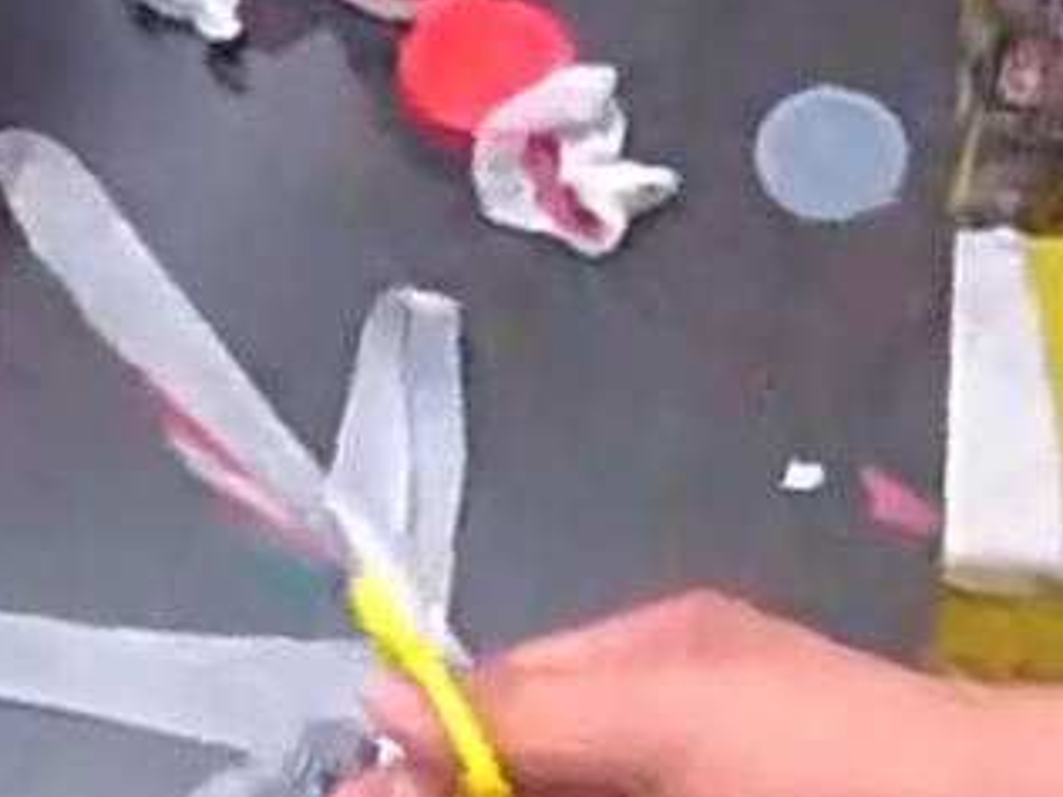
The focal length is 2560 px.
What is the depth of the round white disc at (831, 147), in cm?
78.7
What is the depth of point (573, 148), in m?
0.768
